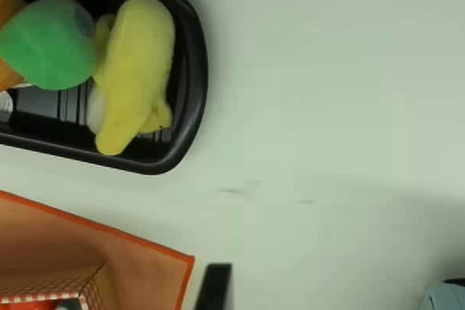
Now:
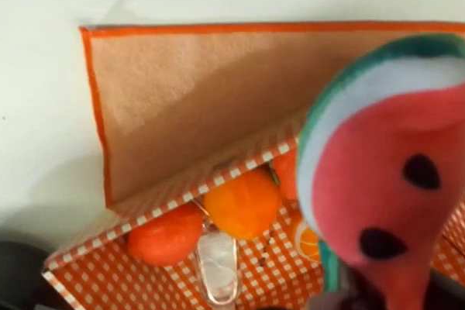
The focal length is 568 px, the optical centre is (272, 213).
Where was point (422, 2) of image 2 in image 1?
[157, 220]
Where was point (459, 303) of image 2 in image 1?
on the gripper
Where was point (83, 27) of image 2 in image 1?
out of view
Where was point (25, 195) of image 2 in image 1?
out of view
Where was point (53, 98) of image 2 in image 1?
out of view
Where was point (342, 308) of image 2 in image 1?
on the gripper
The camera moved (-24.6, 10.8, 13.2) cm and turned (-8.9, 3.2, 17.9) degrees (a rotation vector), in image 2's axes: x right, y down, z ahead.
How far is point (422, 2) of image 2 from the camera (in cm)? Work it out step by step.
Match in image 1: (157, 220)
Lens distortion: small
Corrected for the turn = (157, 220) rotated by (8.9, -3.2, -17.9) degrees = (117, 173)
Parallax in x = 117 − 422 = -305 px
Pixels from centre = 117 − 272 = -155 px
Depth = (focal length × move right − pixels from centre × move ahead) / parallax = (568 × (-24.6) − (-155) × 13.2) / (-305) = (-13972.8 − (-2046)) / (-305) = -11926.8 / (-305) = 39.1 cm
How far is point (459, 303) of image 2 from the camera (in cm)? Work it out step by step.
Match in image 1: it moves with the camera, so can't triangulate
Estimated depth ≈ 12.8 cm
